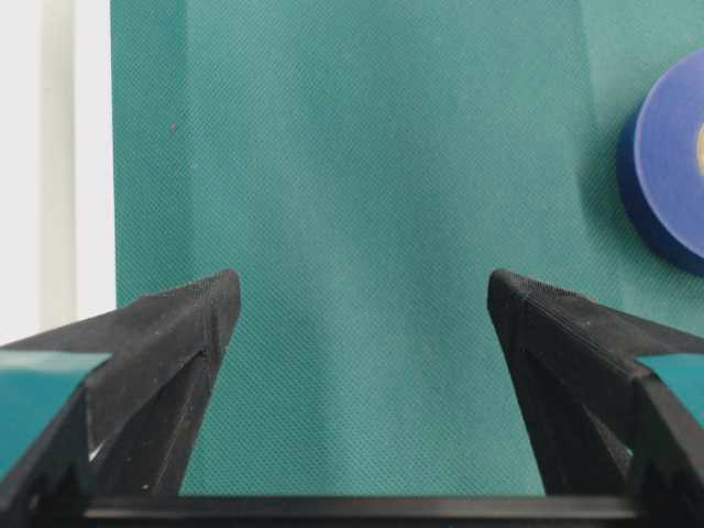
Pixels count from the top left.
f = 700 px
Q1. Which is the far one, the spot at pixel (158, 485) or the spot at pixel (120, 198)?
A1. the spot at pixel (120, 198)

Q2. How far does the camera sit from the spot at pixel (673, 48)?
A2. roughly 23.9 cm

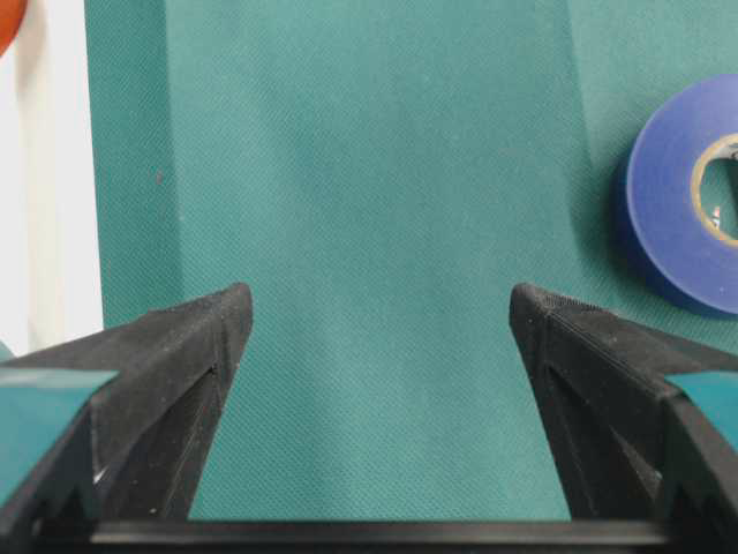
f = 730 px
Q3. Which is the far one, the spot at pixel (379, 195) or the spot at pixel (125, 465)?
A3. the spot at pixel (379, 195)

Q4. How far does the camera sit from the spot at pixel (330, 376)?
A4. roughly 23.5 cm

